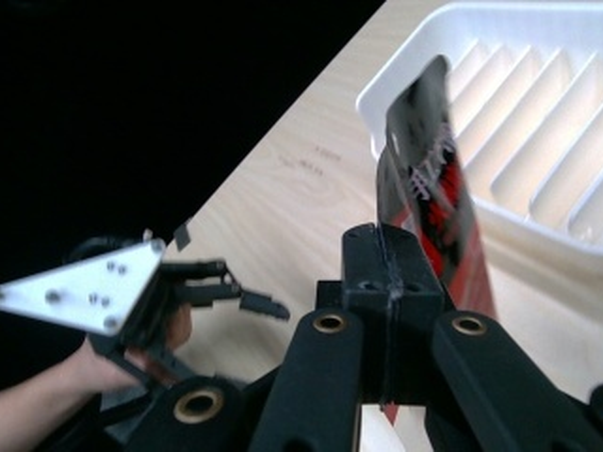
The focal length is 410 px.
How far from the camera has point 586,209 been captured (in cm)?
22.2

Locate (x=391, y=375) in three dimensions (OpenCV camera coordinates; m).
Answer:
(0.017, 0.029, 0.078)

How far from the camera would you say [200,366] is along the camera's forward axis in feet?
1.399

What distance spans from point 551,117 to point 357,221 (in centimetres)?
19.2

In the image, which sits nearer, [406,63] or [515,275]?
[515,275]

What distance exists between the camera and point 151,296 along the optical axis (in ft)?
1.007

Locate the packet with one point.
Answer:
(430, 202)

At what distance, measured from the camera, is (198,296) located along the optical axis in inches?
12.51

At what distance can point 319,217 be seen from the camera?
17.16 inches

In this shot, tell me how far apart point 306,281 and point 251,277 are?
77 millimetres

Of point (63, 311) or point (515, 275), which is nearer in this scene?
point (63, 311)

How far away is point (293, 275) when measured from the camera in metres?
0.416

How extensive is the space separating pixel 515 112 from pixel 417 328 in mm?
268

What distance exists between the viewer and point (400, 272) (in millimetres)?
82

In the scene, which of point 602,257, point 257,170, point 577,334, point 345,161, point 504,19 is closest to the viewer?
point 602,257

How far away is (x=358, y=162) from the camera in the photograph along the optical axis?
0.444 m

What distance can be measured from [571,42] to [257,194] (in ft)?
1.196

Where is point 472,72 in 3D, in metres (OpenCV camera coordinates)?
(0.149, -0.134, 0.344)
